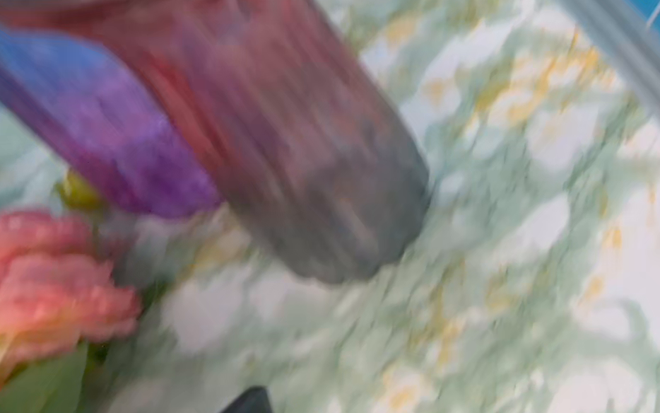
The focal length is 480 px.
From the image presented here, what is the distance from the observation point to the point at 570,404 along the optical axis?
239 mm

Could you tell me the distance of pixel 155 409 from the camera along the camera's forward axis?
31.8 centimetres

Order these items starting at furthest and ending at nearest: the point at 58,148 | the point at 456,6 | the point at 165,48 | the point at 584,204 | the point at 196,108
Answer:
the point at 456,6 > the point at 58,148 > the point at 584,204 > the point at 196,108 > the point at 165,48

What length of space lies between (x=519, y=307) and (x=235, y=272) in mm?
177

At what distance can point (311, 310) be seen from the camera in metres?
0.309

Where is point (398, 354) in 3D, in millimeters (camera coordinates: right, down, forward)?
(41, 78, 281)

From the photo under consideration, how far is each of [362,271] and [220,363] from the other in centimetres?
9.4

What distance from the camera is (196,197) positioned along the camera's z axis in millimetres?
338

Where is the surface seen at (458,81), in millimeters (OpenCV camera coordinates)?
(95, -87, 341)

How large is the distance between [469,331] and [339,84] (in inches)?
6.03

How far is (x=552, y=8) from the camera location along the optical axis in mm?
343

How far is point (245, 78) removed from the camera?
0.181 m

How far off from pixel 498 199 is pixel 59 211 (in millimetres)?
296

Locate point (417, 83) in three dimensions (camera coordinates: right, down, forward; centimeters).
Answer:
(6.5, -8.6, 35.1)

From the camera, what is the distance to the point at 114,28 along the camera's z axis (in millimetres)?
139

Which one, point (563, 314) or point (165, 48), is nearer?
point (165, 48)

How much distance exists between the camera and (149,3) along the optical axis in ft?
0.429

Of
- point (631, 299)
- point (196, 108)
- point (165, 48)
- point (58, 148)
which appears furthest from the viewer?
point (58, 148)

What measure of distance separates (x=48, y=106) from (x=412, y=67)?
0.695 ft

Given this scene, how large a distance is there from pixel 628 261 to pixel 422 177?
13.4cm

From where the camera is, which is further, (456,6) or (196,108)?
(456,6)

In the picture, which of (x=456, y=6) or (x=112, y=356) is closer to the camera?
(x=112, y=356)

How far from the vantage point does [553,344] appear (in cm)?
25.2
